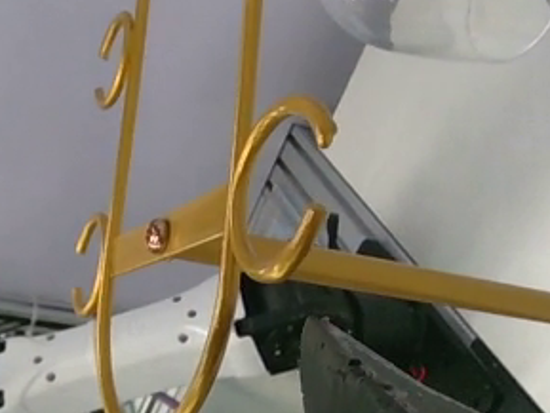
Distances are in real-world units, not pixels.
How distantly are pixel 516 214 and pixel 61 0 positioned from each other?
0.437 metres

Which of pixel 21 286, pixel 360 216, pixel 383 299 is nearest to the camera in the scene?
pixel 383 299

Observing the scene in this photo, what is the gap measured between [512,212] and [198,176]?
378mm

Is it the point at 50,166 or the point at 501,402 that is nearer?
the point at 501,402

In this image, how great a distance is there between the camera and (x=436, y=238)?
0.607 metres

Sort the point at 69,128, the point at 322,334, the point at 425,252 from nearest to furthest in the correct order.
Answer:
the point at 322,334, the point at 425,252, the point at 69,128

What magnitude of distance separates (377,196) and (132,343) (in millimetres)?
273

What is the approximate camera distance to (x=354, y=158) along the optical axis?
72.6cm

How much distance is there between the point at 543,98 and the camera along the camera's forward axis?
542 millimetres

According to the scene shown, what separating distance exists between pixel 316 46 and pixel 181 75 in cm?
14.3

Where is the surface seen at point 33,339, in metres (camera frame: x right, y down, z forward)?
(-0.178, 0.098, 0.527)

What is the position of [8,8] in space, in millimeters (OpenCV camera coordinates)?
(-247, -185, 670)

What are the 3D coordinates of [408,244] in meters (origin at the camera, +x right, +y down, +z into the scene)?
(0.106, 0.032, 0.635)

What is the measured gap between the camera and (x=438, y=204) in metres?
0.612

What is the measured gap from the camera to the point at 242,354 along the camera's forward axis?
51.7 cm

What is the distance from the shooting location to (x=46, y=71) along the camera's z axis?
2.335ft

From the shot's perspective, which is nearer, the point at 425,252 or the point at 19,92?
the point at 425,252

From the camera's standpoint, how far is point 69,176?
77.8 cm

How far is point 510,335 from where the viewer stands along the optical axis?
52.5cm

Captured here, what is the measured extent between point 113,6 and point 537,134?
0.394 meters

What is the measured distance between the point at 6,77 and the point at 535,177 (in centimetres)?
47.7

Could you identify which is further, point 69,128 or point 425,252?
point 69,128

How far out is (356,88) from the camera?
0.747 meters
